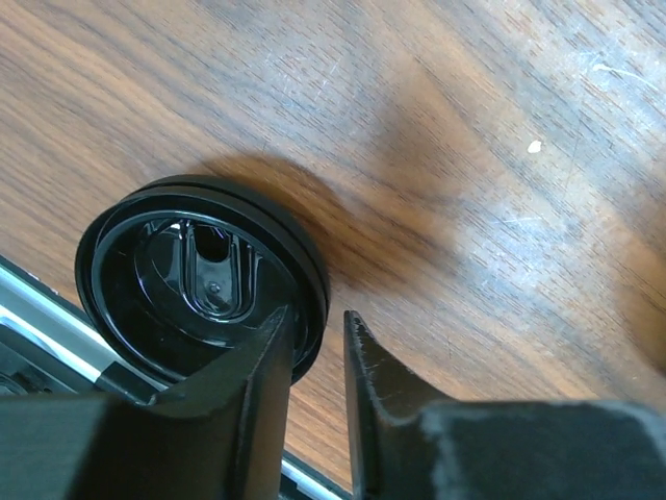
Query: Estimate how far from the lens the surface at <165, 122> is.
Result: Around 15.3 cm
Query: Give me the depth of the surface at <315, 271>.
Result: Around 14.8 cm
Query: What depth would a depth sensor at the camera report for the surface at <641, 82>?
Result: Around 11.3 cm
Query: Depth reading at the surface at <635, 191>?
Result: Around 12.5 cm
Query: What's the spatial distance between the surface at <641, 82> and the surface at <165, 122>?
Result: Around 15.6 cm
